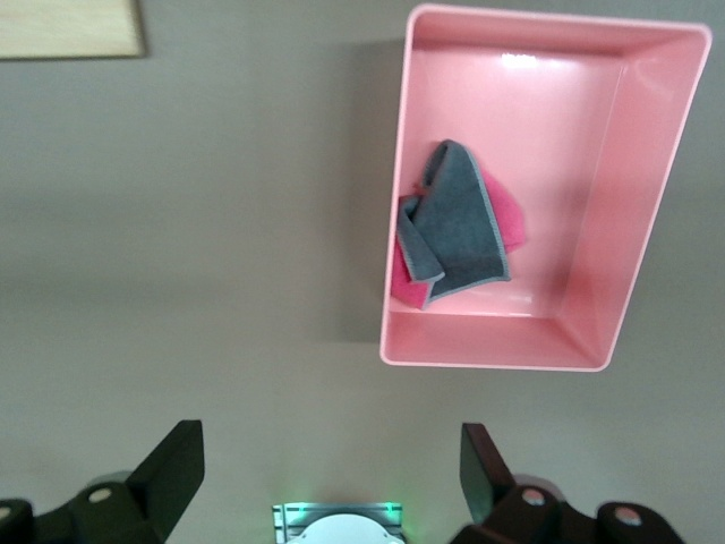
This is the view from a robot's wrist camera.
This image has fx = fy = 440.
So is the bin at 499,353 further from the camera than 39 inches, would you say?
nope
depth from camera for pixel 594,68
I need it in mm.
439 millimetres
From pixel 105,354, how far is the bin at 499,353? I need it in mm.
477 millimetres
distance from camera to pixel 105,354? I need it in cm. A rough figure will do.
55 centimetres
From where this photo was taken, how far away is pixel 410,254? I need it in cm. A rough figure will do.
48 centimetres
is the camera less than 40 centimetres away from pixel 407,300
nope
